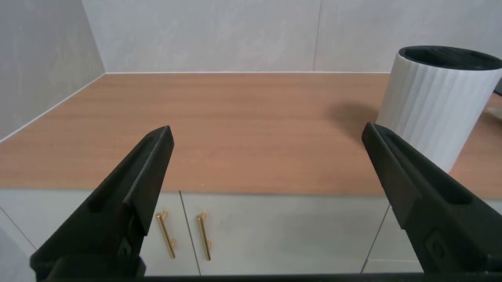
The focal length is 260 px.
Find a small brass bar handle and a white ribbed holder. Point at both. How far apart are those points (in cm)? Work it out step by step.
Small brass bar handle: at (161, 216), depth ≈ 49.0 cm
White ribbed holder: at (436, 97), depth ≈ 37.6 cm
Difference across the image ≈ 49.2 cm
Depth difference = 49.0 − 37.6 = 11.4 cm
Total distance = √(difference across the image² + depth difference²) = √(49.2² + 11.4²) = 50.5 cm
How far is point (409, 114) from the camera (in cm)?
41.0
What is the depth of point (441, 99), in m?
0.374
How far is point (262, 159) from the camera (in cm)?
50.8
